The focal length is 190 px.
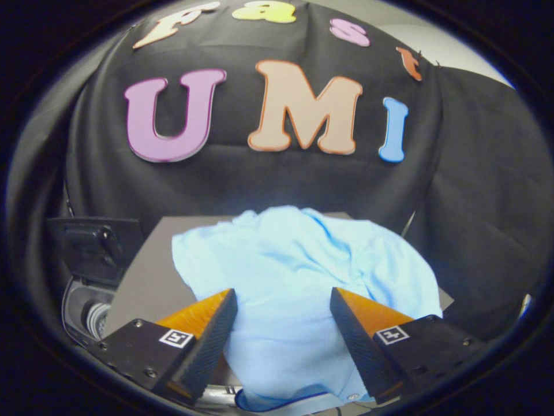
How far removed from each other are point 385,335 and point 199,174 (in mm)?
488

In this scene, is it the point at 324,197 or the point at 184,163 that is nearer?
the point at 184,163

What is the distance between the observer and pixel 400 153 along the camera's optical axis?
0.542m

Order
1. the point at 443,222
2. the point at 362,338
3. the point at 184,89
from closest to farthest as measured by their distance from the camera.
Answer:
the point at 362,338
the point at 184,89
the point at 443,222

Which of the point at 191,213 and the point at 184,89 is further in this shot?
the point at 191,213

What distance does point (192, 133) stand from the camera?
0.395 metres

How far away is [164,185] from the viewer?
436mm

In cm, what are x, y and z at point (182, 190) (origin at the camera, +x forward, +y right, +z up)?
(45.2, -24.9, 5.5)

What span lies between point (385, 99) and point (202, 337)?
2.336 ft

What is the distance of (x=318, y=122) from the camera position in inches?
17.01

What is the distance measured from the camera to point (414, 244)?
30.87 inches

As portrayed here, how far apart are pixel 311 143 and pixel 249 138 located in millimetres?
158

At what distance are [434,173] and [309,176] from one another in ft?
2.100

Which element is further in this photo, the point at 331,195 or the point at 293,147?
the point at 331,195

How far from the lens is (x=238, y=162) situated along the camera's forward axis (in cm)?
45.1

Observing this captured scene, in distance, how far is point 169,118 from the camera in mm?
364

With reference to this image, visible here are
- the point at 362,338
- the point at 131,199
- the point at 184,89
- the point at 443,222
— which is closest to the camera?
the point at 362,338

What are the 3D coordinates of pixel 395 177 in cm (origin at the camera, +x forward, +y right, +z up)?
(57.9, 42.5, 13.3)

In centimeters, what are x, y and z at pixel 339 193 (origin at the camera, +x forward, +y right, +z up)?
(55.6, 18.9, 5.1)

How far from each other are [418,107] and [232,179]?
74.0 cm

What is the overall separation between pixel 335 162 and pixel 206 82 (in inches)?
16.84

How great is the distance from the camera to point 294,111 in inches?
16.03

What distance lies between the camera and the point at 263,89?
1.214 ft
